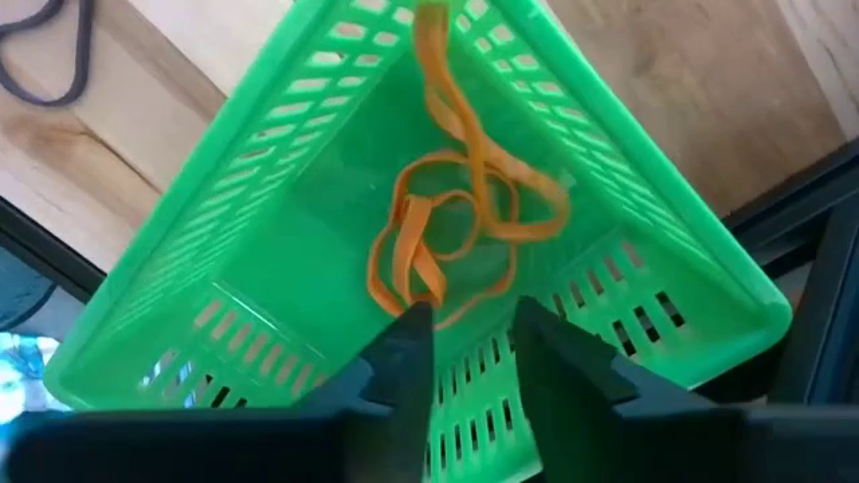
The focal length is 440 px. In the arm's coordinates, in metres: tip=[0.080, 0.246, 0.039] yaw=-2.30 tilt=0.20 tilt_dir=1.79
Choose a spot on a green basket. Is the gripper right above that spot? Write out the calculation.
Green basket: at (234, 313)
Where the gripper would land: (485, 239)
Error right in the picture ≈ -0.091 m
Error up in the picture ≈ -0.033 m
Picture right, in the arm's axes = (cos(yaw), sin(yaw)) = (cos(-2.30), sin(-2.30)) = (-0.666, -0.746)
Picture up, in the arm's axes = (-sin(yaw), cos(yaw)) = (0.746, -0.666)
Move = error right · picture right + error up · picture up = -0.091 · (-0.666, -0.746) + (-0.033) · (0.746, -0.666) = (0.036, 0.090) m
Target = tip + move = (0.080, 0.246) + (0.036, 0.090) = (0.116, 0.336) m
Length of the move = √(0.036² + 0.090²) = 0.097 m
Lined up (within 0.02 m)? 0.097 ≥ 0.02, so no
